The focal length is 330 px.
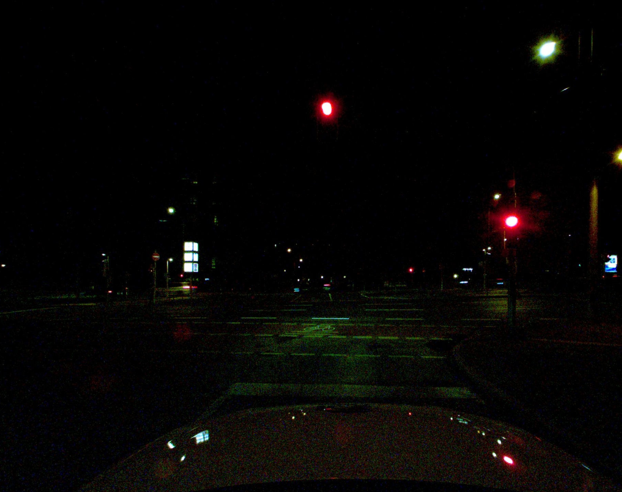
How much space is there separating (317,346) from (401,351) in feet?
6.34

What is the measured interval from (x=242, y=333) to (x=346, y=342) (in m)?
3.40

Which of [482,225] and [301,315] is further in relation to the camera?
[482,225]

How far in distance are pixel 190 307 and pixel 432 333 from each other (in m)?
16.4

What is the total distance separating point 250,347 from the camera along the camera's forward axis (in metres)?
7.53

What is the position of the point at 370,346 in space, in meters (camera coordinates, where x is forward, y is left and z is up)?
(7.60, -1.41, -2.35)

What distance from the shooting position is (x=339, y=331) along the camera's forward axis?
9756 millimetres

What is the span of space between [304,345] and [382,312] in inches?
323

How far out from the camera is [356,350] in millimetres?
7134

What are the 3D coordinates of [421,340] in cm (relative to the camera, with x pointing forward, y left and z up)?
(831, -289, -242)

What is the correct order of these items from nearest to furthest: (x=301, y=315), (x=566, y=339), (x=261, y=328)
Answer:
(x=566, y=339)
(x=261, y=328)
(x=301, y=315)

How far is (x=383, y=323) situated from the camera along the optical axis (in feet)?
37.8

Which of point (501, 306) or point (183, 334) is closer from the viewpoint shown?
point (183, 334)

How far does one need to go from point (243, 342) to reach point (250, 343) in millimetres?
257

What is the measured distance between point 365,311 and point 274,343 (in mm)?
8223

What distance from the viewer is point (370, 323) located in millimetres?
11483

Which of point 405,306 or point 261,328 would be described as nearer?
point 261,328

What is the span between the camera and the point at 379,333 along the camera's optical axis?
9380mm

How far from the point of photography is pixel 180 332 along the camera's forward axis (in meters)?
10.1

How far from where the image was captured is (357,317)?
13367 mm

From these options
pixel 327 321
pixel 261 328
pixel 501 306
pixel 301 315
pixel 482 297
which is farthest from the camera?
pixel 482 297

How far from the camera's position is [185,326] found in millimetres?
11477

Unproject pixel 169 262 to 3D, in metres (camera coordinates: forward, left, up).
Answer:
(62.56, 25.49, -3.13)
